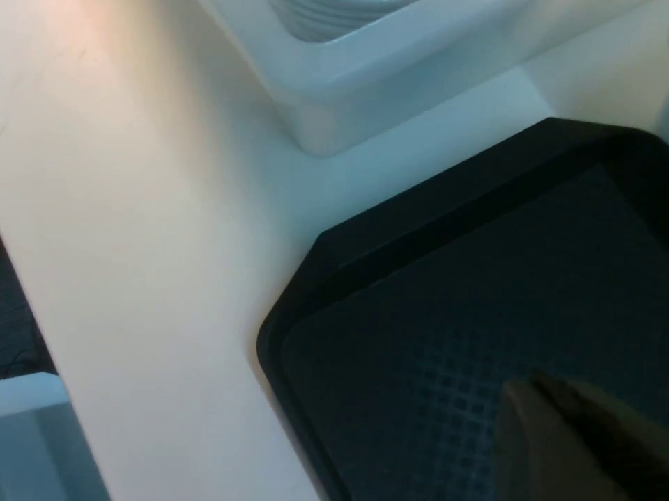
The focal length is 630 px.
measured depth of the tray at (x=518, y=279)	40 centimeters
the surface at (x=212, y=305) camera depth	40 centimeters
range the surface at (x=276, y=138) to the tray at (x=518, y=279)	19 centimeters
the surface at (x=195, y=340)–the surface at (x=118, y=200) distance	11 centimeters
the surface at (x=195, y=340) distance from viewpoint	39 centimeters
